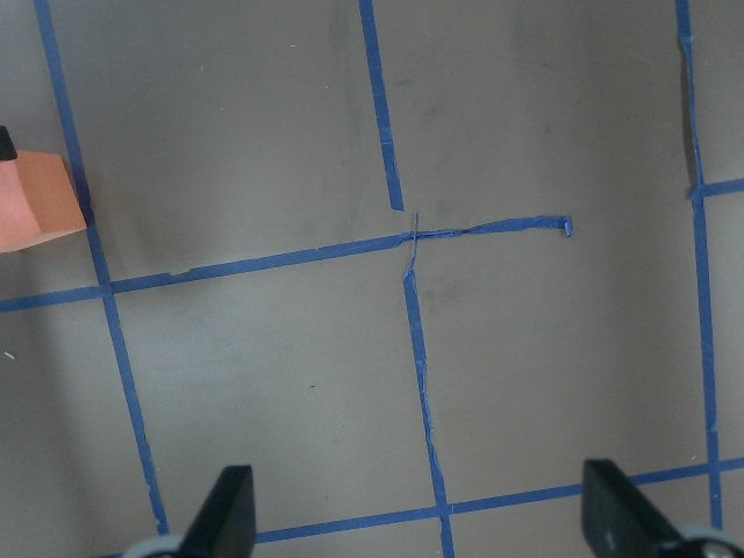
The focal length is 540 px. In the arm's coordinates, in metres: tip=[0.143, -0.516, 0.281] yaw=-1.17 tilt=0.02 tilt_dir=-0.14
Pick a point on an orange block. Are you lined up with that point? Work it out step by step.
Orange block: pixel (40, 209)
Going straight down, the gripper lands at: (389, 319)
Gap right in the image ≈ -0.246 m
Gap up in the image ≈ 0.094 m
Image right, in the arm's axes = (cos(yaw), sin(yaw)) = (cos(-1.17), sin(-1.17)) = (0.390, -0.921)
Image up, in the arm's axes = (-sin(yaw), cos(yaw)) = (0.921, 0.390)
Move = gap right × image right + gap up × image up = -0.246 × (0.390, -0.921) + 0.094 × (0.921, 0.390) = (-0.009, 0.263) m
New position = tip + move = (0.143, -0.516) + (-0.009, 0.263) = (0.134, -0.253) m
Length of the move = √((-0.009)² + 0.263²) = 0.263 m
Lined up (within 0.02 m)? 0.263 ≥ 0.02, so no
